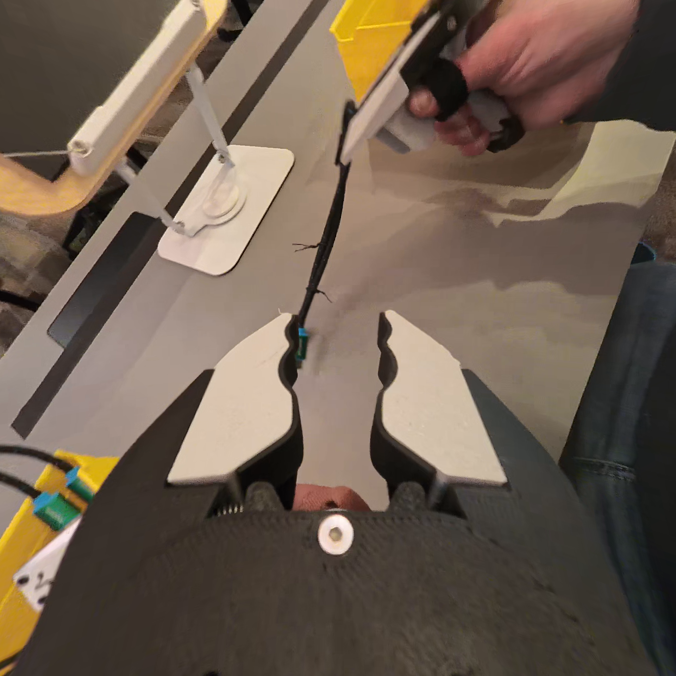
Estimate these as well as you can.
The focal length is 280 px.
Prompt: Compute the depth of the spot at (107, 84) in camera coordinates. Use m.
Response: 0.260 m

Prompt: What depth does the camera see the spot at (250, 77) at (m)?
Response: 0.541 m

Prompt: Check whether the spot at (219, 358) lies at a greater depth than the spot at (81, 157). Return a boolean.
Response: true

